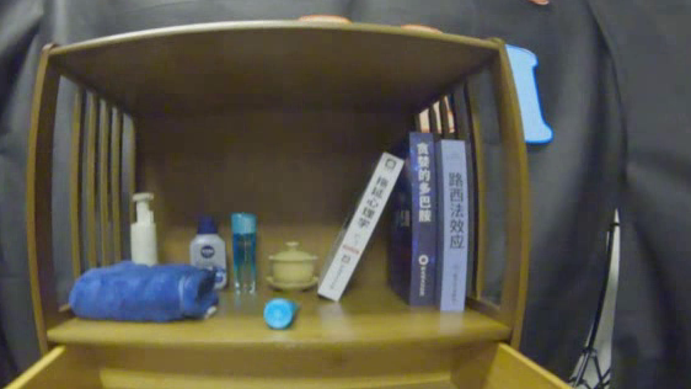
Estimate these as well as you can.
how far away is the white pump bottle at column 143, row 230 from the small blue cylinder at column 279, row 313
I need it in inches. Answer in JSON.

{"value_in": 12.5}

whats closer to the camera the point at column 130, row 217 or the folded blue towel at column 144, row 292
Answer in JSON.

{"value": "folded blue towel at column 144, row 292"}

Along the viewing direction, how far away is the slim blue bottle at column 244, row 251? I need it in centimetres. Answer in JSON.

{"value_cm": 62.8}

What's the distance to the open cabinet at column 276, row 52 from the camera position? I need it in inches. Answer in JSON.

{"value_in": 19.1}

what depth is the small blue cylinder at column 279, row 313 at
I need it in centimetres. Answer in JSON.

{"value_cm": 41.9}

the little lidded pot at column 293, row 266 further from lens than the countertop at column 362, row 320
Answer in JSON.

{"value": true}

